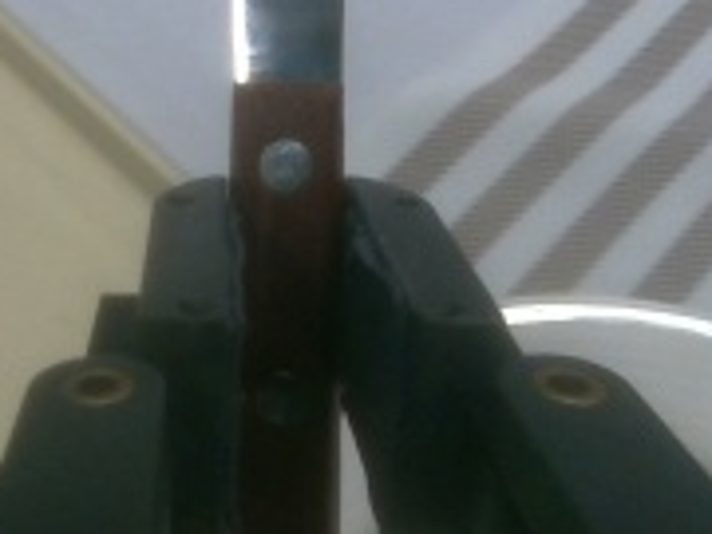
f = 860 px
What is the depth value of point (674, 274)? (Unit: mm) 249 mm.
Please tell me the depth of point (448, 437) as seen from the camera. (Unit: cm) 7.7 cm.
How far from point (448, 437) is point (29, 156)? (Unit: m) 0.182 m.
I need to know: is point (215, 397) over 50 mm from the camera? Yes.
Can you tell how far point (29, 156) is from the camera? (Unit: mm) 224 mm.
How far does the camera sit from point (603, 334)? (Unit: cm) 19.9 cm.
